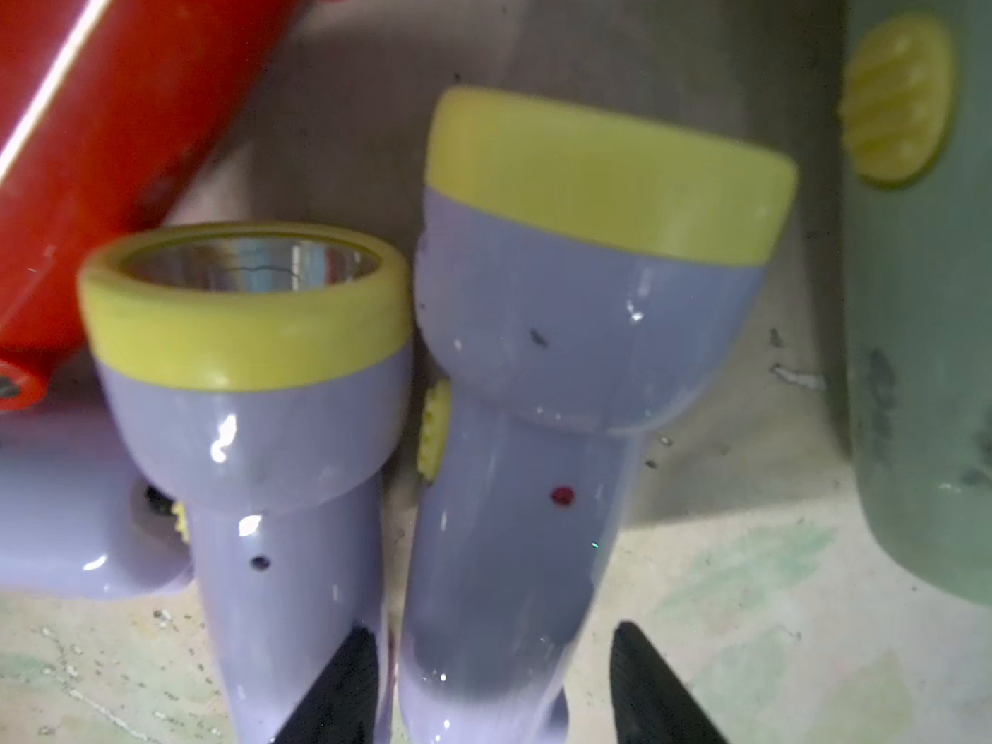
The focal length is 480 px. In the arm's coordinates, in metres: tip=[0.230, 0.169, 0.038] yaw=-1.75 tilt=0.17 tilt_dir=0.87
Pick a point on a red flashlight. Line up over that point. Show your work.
Red flashlight: pixel (63, 59)
Where the gripper would land: (485, 645)
Error right in the picture ≈ -0.052 m
Error up in the picture ≈ 0.094 m
Picture right, in the arm's axes = (cos(yaw), sin(yaw)) = (cos(-1.75), sin(-1.75)) = (-0.178, -0.984)
Picture up, in the arm's axes = (-sin(yaw), cos(yaw)) = (0.984, -0.178)
Move = error right × picture right + error up × picture up = -0.052 × (-0.178, -0.984) + 0.094 × (0.984, -0.178) = (0.102, 0.034) m
Target = tip + move = (0.230, 0.169) + (0.102, 0.034) = (0.332, 0.203) m
Length of the move = √(0.102² + 0.034²) = 0.108 m
Lined up to begin with (within 0.02 m)? 0.108 ≥ 0.02, so no
